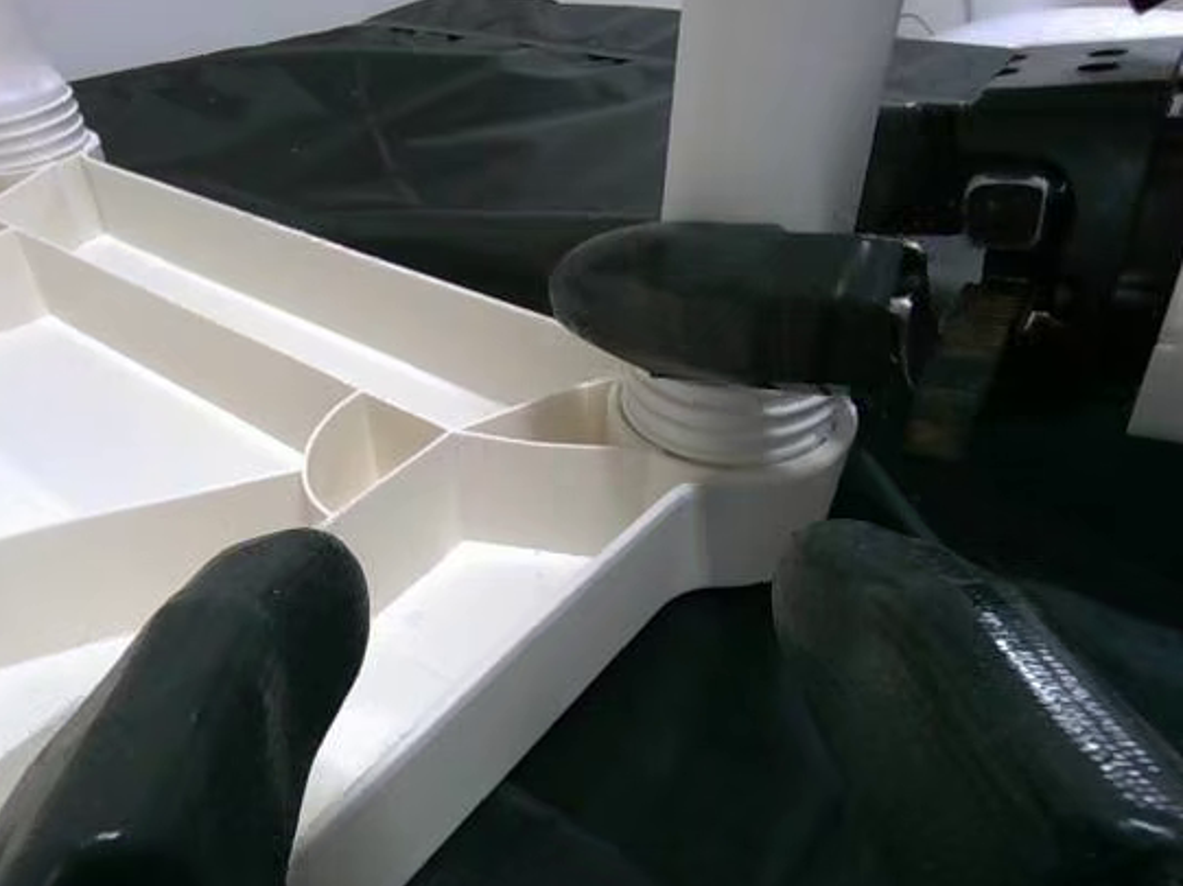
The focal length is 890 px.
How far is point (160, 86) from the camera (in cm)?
49.3
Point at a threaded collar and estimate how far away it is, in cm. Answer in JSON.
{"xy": [727, 416], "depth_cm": 16.6}
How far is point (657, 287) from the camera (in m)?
0.149
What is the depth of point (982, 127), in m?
0.153
